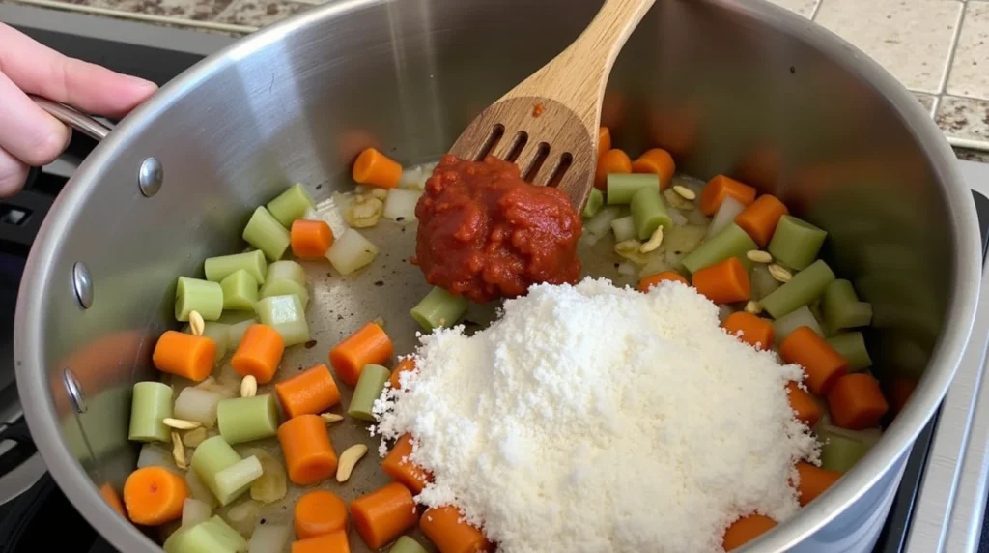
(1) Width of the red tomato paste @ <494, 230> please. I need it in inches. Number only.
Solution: 2.1
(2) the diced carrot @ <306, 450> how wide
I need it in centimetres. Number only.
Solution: 1.5
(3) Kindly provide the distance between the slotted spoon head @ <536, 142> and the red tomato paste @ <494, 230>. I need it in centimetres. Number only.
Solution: 4.2
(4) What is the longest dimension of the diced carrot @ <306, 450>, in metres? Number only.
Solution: 0.022
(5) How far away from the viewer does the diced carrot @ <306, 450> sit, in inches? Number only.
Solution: 16.1
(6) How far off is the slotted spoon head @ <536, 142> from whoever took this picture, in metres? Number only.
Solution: 0.444
